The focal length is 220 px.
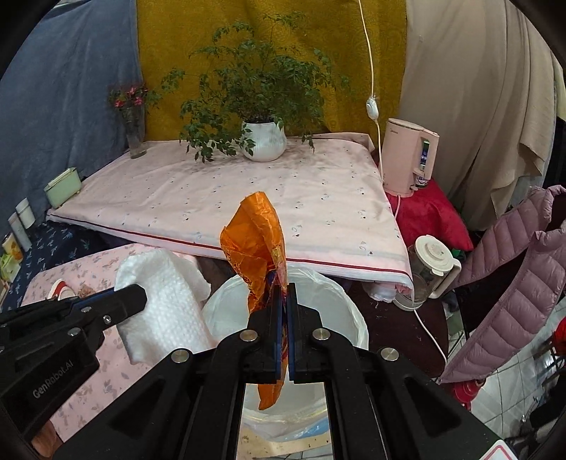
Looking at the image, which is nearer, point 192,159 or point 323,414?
point 323,414

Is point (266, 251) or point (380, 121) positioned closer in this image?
point (266, 251)

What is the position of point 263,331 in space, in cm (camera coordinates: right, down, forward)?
(-0.9, 3.8, 8.4)

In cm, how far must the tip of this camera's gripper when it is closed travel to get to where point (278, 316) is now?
3.6

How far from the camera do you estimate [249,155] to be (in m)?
0.68

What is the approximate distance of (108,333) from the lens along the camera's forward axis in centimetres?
26.8

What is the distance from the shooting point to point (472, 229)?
72.6cm

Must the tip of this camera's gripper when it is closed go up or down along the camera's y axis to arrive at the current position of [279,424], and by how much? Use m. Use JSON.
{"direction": "down", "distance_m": 0.181}

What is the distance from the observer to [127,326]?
118 mm

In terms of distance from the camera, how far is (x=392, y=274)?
13.45 inches

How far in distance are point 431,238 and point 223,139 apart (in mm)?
708

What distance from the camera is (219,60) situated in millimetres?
655

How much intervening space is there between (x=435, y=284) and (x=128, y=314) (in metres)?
0.71

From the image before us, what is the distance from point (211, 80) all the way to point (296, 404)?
0.98 meters

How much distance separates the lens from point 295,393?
1.060 feet

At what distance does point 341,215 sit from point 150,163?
0.82 m

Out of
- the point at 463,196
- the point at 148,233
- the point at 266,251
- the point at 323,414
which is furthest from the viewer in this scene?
the point at 463,196

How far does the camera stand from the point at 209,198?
52.8 cm

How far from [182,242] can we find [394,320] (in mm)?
618

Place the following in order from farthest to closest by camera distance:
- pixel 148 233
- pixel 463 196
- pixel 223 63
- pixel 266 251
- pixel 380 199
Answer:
1. pixel 463 196
2. pixel 223 63
3. pixel 380 199
4. pixel 148 233
5. pixel 266 251

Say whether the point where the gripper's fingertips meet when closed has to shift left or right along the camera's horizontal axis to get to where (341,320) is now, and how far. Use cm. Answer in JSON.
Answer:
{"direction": "right", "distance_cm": 9.3}

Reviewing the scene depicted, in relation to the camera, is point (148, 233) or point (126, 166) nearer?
point (148, 233)

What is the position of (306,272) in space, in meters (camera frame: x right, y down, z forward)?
(0.037, 0.058, 0.361)

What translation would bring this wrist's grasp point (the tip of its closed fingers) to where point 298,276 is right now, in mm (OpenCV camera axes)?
(23, 28, 236)

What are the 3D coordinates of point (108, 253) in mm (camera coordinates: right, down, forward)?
(-446, 39, 421)

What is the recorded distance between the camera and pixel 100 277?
363mm

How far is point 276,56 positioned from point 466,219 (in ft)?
3.39
